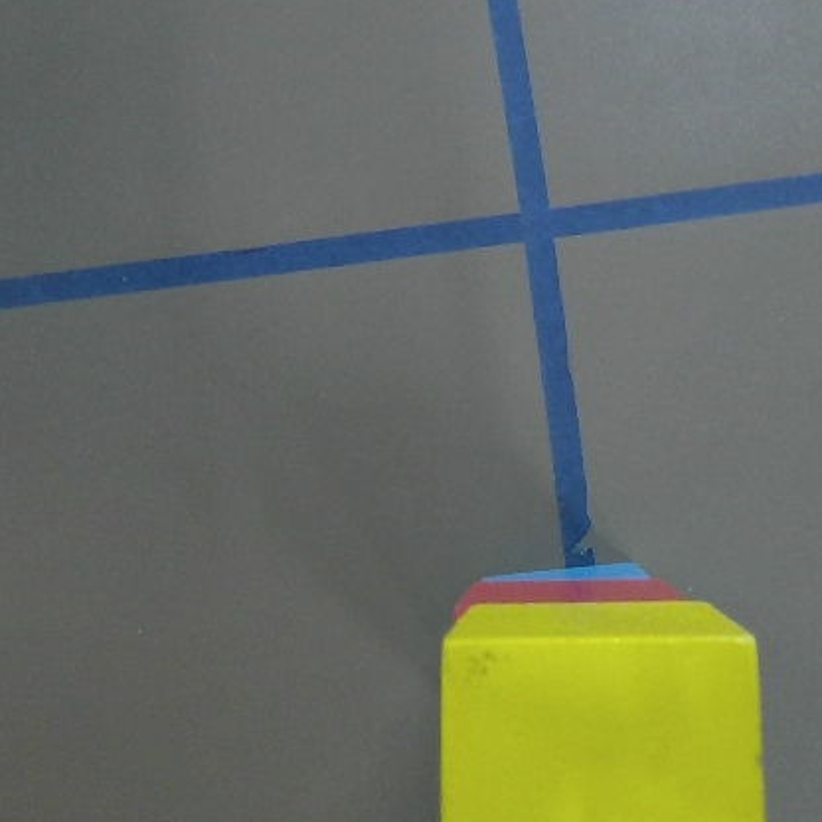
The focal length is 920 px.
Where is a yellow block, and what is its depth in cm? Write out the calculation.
Position in the image: (601, 724)
Opposite edges: (443, 722), (759, 722)
Size in the image = 759 - 443 = 316 px
True size ~ 4.9 cm
Distance = focal length * true size / size in the image = 920 * 4.9 / 316 = 14.3 cm
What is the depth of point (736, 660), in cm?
14.4
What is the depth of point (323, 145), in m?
0.31
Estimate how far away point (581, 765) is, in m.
0.14
